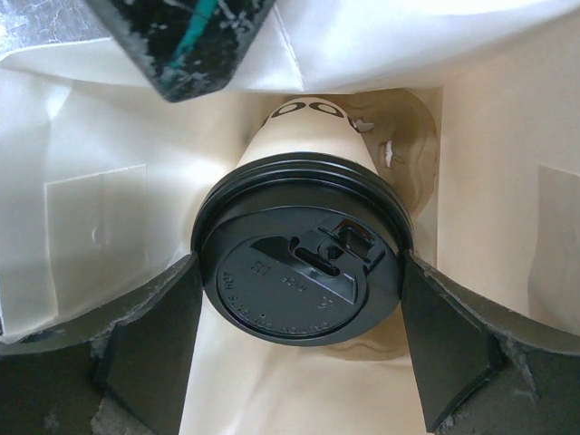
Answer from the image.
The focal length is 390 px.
Input: Find out if pixel (184,327) is farther than 7 cm from the camera
[a] No
[b] Yes
Output: [b]
Input: Find out if pixel (98,326) is farther than 17 cm from the camera
[a] No
[b] Yes
Output: [a]
Input: Find out if pixel (386,266) is farther than 8 cm from the camera
[a] No
[b] Yes
Output: [b]
